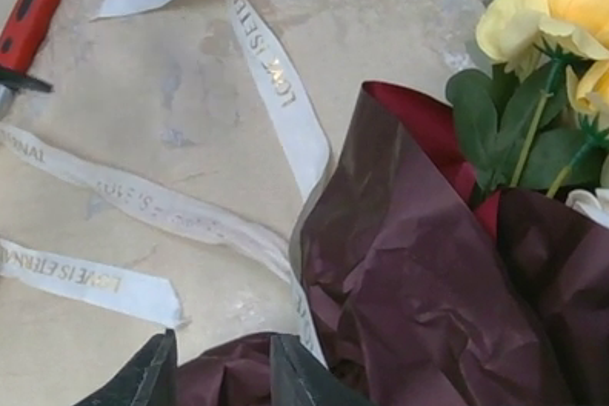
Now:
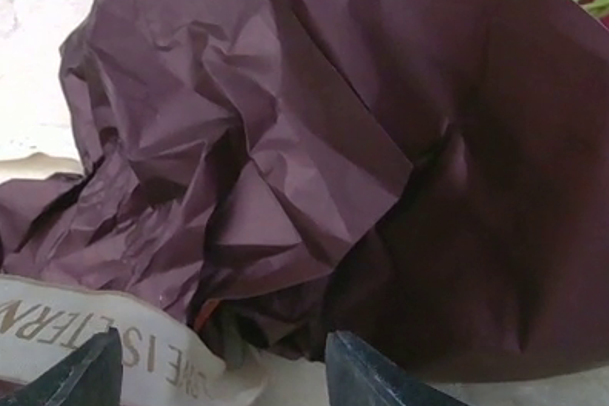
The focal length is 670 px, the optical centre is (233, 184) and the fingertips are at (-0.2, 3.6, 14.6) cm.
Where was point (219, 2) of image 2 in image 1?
[484, 307]
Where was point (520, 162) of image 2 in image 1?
out of view
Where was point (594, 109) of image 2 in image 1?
out of view
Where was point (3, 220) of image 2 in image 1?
[235, 388]
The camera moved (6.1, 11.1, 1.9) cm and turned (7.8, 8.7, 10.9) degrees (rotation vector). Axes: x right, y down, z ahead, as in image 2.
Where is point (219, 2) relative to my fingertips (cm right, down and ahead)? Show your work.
In image 1: (484, 307)
Lens distortion: small
With the camera's turn undone = (484, 307) rotated by (-7.8, -8.7, -10.9) degrees = (406, 356)
Shift in y = 356 − 2 = 354 px
Pixels from centre = 356 − 184 = 172 px
Depth = (focal length × move down − pixels from centre × move ahead) / shift = (670 × 11.1 − 172 × 1.9) / 354 = (7437 − 326.8) / 354 = 7110.2 / 354 = 20.1 cm
Right of the camera = (x − centre x) × depth / focal length = (219 − 233) × 20.1 / 670 = -0.4 cm
Down from the camera = (y − centre y) × depth / focal length = (2 − 184) × 20.1 / 670 = -5.5 cm
From the fingertips = (right, down, depth) − fingertips = (-0.4, -5.5, 20.1) − (-0.2, 3.6, 14.6) = (-0.2, -9.1, 5.5) cm
Between the fingers? no
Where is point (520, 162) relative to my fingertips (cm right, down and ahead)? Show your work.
In image 1: out of view, so can't triangulate
Estimated depth ≈ 17.9 cm
Right of the camera = (x − centre x) × depth / focal length = (520 − 233) × 17.9 / 670 = 7.7 cm
Down from the camera = (y − centre y) × depth / focal length = (162 − 184) × 17.9 / 670 = -0.6 cm
From the fingertips = (right, down, depth) − fingertips = (7.7, -0.6, 17.9) − (-0.2, 3.6, 14.6) = (7.9, -4.2, 3.3) cm
Between the fingers? no
